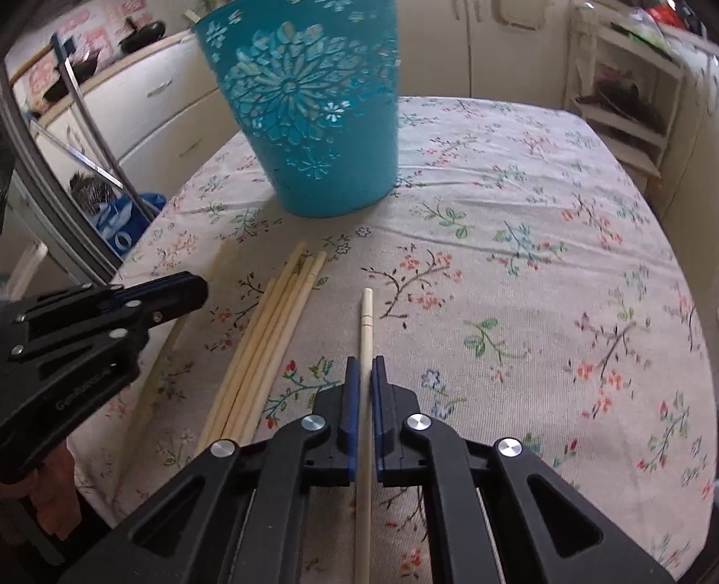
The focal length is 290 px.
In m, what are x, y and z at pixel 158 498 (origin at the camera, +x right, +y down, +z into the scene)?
(-0.048, 0.048, 0.042)

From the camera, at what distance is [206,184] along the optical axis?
279mm

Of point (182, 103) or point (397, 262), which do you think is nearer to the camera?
point (397, 262)

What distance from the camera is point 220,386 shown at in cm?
13.8

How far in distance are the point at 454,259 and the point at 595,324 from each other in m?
0.092

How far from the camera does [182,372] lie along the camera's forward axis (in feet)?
0.476

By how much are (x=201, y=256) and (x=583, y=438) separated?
10.63 inches

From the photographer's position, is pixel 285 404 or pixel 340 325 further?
pixel 340 325

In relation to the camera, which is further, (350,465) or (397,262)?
(397,262)

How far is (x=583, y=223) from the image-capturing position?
0.520 feet

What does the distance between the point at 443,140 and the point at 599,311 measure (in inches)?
8.25

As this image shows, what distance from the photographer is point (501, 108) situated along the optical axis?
28.1 centimetres

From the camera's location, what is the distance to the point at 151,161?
864 millimetres

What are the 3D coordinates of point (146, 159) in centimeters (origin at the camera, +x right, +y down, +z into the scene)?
(-85.6, -53.3, 83.4)

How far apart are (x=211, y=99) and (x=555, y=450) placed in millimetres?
1583

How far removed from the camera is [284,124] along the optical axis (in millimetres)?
140

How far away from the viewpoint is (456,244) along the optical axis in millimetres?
168

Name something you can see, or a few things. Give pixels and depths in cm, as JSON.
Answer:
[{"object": "tablecloth", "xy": [528, 263], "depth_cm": 14.9}, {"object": "paler chopstick", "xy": [366, 314], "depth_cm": 14.8}]
